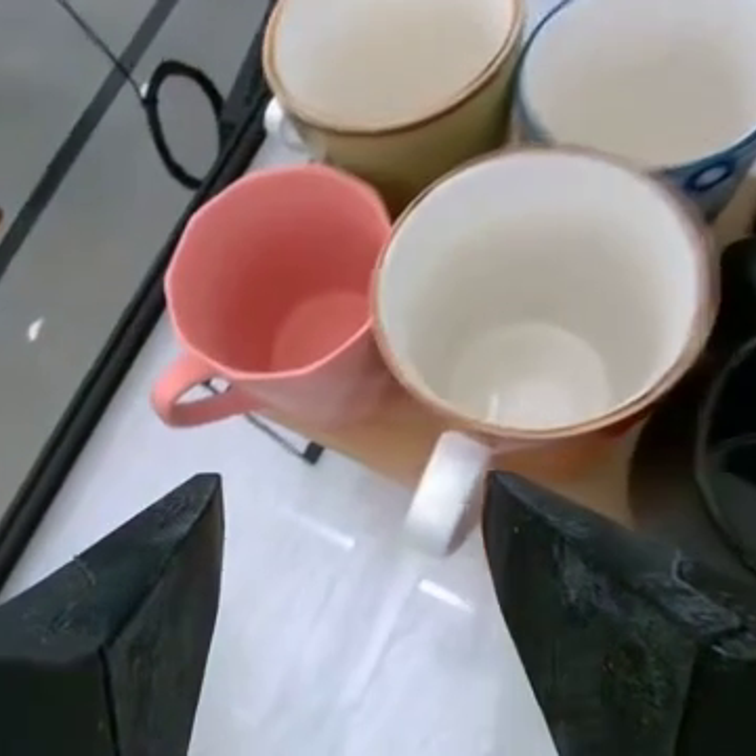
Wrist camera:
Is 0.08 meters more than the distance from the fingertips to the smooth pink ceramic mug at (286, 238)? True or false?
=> false
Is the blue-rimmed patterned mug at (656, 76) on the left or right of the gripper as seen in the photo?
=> right
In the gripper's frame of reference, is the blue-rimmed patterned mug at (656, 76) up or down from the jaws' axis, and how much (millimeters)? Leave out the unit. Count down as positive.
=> -75
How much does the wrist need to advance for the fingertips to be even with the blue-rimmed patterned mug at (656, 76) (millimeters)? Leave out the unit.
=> 146
